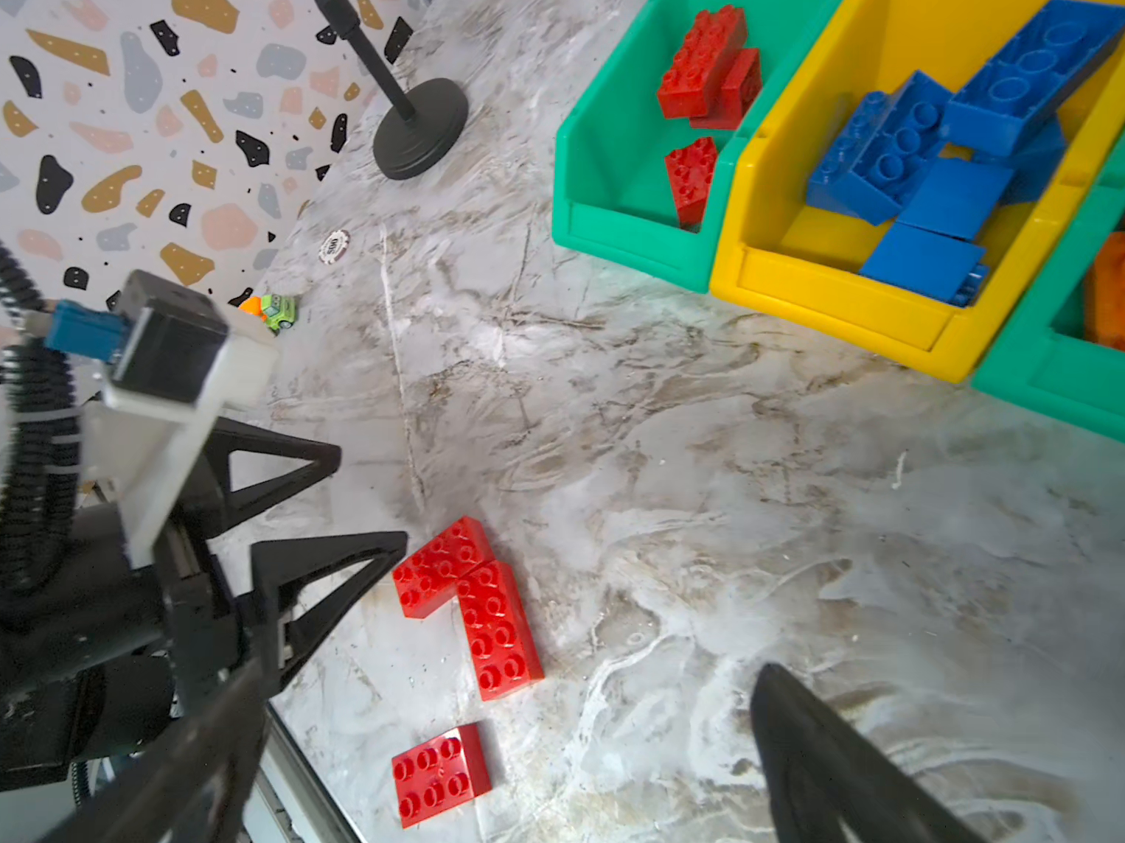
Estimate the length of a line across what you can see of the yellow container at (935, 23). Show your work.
True size ≈ 13.2 cm
Edges: (812, 50), (1080, 202)
Size in pixels = √((1080 - 812)² + (202 - 50)²) = 308 px
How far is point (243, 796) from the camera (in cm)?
8.7
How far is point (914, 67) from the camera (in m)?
0.281
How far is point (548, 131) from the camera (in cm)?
44.1
